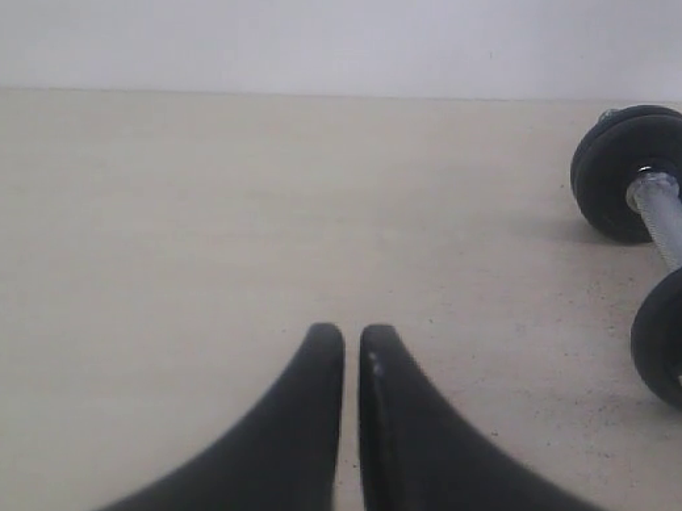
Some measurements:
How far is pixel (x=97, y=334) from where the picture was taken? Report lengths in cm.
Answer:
I'd say 39.7 cm.
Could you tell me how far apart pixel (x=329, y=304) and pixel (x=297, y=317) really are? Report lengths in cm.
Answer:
Close to 2.3 cm.
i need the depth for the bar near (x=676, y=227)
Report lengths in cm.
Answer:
Maybe 37.6 cm.
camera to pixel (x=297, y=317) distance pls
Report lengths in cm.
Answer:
Close to 40.7 cm.
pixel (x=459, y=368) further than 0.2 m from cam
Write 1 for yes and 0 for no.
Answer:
1
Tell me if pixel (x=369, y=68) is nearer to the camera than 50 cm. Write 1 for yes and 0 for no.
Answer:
0
